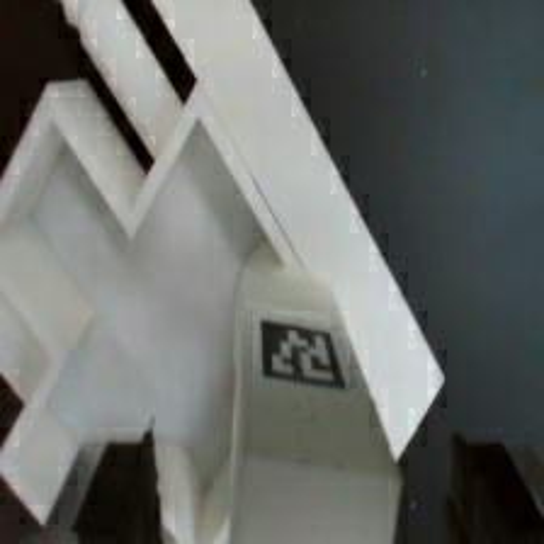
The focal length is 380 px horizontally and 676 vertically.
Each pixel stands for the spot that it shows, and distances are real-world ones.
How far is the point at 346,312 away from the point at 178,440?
0.07m

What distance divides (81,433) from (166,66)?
87 mm

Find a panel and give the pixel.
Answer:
(110, 268)

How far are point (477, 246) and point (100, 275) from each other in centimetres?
15.5

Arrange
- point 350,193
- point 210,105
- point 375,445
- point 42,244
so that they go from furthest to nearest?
1. point 350,193
2. point 42,244
3. point 210,105
4. point 375,445

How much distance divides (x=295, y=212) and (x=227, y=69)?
0.03 metres

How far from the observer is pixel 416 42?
15.1 centimetres

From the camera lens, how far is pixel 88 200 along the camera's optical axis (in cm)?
14.0

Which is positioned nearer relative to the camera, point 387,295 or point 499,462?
point 499,462

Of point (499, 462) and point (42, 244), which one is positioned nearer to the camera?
point (499, 462)

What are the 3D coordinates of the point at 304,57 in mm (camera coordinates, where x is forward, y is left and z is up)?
(148, -11, 46)

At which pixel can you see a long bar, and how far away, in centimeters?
(292, 171), 12.2 centimeters

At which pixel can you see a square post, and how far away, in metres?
(297, 426), 0.077 metres

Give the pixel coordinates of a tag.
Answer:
(304, 355)

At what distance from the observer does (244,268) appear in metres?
0.14

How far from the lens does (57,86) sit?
115 millimetres

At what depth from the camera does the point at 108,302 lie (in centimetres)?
14.6

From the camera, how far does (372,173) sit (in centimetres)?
15.8

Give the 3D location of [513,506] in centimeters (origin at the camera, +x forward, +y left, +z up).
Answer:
(7.2, -4.4, -2.5)

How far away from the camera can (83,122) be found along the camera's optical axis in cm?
12.0

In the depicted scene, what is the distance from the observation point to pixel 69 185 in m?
0.14
